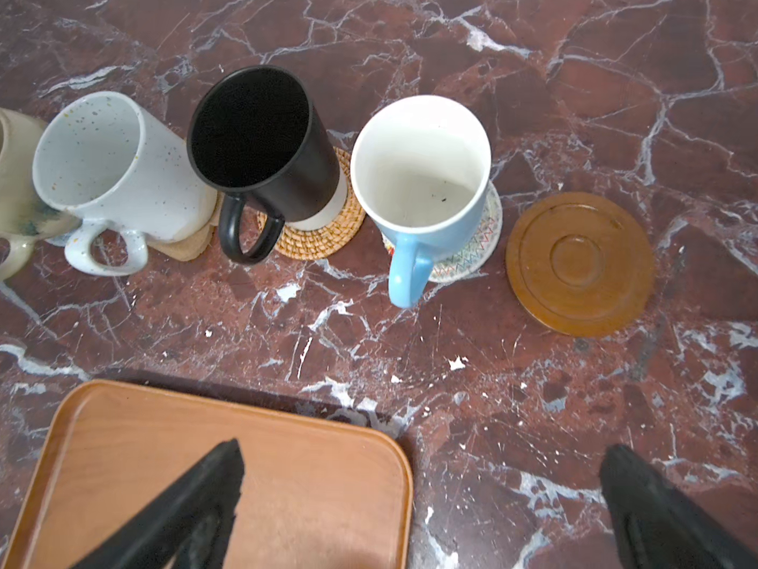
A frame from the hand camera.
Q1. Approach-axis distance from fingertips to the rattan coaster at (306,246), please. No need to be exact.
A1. 9 inches more.

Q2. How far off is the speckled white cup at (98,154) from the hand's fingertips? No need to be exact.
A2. It measures 14 inches.

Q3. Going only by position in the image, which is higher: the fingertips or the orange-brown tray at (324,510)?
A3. In the image, the fingertips appear higher than the orange-brown tray at (324,510).

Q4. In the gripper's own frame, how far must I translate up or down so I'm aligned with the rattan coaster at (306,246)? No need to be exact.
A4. Go 2 inches down.

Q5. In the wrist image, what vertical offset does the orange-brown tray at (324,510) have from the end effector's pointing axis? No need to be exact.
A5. Moving 8 inches down aligns it.

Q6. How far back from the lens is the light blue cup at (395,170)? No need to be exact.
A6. I'd estimate 10 inches.

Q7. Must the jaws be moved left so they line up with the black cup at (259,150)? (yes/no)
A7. yes

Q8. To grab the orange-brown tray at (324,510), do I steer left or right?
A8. Left!

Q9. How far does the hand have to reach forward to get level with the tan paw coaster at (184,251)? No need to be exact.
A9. 10 inches or so.

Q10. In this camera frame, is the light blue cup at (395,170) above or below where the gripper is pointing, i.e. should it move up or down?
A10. It's up.

